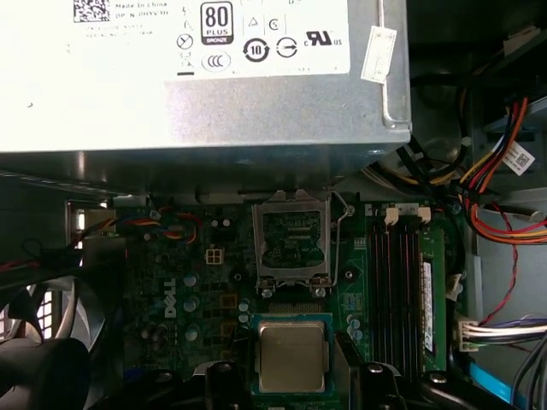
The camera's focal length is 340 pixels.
[request] Checking: how far is the spot at pixel <167, 158> from my camera right now?
(A) 0.214 m
(B) 0.106 m
[reply] B
[request] How much distance separates the camera from the spot at pixel <185, 54>?
(A) 0.091 m
(B) 0.048 m
[reply] A
[request] How far away from the viewer does the spot at pixel <112, 79> sit?
(A) 0.090 m
(B) 0.056 m
(C) 0.034 m
(D) 0.147 m
[reply] A
[request] Which lies at the greater depth: the spot at pixel <112, 275> or the spot at pixel <389, 66>?
(A) the spot at pixel <112, 275>
(B) the spot at pixel <389, 66>
[reply] A
[request] Is the spot at pixel <267, 389> nearer than 0.1 m to the camera or not?
(A) No
(B) Yes
[reply] A
